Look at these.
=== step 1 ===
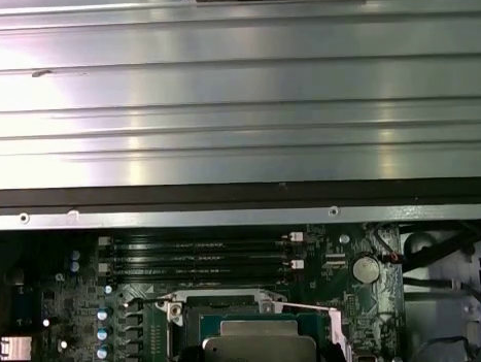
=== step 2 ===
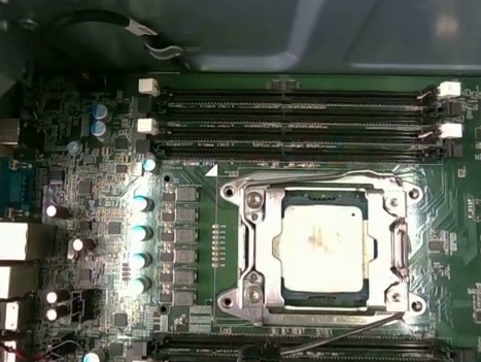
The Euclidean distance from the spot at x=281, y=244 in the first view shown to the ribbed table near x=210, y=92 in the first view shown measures 6.0 inches.
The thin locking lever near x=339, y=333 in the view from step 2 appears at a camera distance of 7.9 inches.
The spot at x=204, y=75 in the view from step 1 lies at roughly 14.8 inches from the camera.
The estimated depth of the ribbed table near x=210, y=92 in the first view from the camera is 14.7 inches.
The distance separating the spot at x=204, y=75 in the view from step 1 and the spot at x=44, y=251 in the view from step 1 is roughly 8.1 inches.
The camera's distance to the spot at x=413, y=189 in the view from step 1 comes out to 7.1 inches.
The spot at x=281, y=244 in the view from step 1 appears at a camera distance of 12.6 inches.
